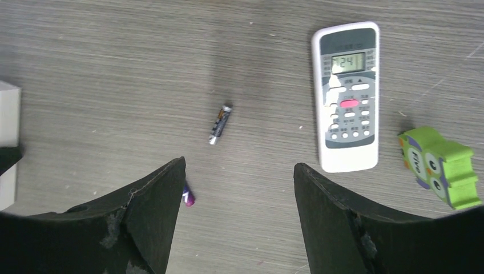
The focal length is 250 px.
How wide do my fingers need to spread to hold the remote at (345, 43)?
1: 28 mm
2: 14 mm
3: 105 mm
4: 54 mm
4
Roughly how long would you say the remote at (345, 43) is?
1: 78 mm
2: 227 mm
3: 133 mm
3
